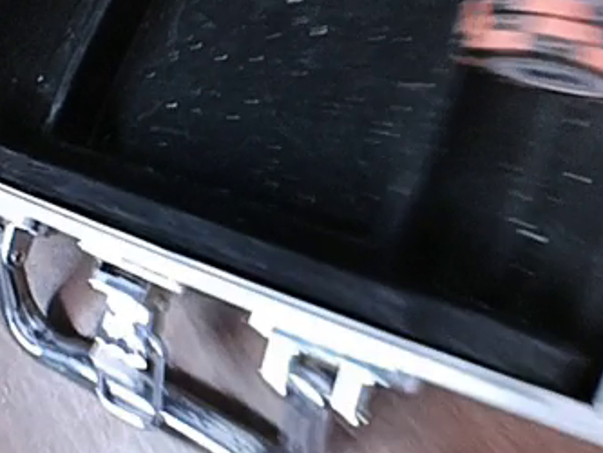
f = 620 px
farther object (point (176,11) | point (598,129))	point (176,11)
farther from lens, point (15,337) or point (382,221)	point (15,337)
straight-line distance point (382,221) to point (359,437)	0.050 m
